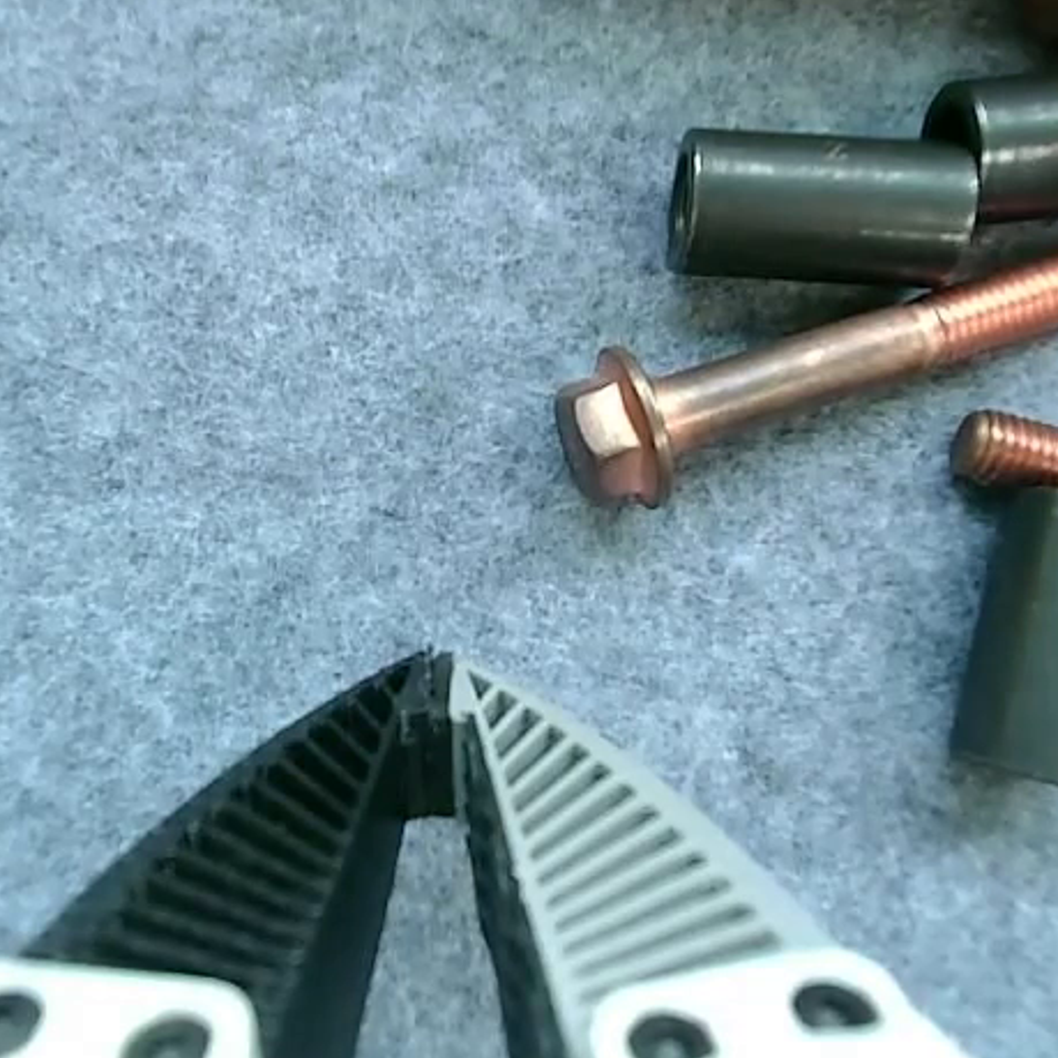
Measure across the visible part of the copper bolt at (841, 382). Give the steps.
Physical size ≈ 6.5 cm
Endpoints: (563, 442), (1046, 338)
Apparent size = √((1046 - 563)² + (442 - 338)²) = 494 px
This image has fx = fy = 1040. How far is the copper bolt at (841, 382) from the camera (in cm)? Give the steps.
Distance from the camera = focal length · physical size / apparent size = 1040 · 6.5 / 494 = 13.7 cm
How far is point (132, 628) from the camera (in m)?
0.13
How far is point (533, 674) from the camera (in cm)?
13.1
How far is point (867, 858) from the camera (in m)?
0.13
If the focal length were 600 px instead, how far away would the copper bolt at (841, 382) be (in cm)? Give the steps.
Distance from the camera = focal length · physical size / apparent size = 600 · 6.5 / 494 = 7.9 cm
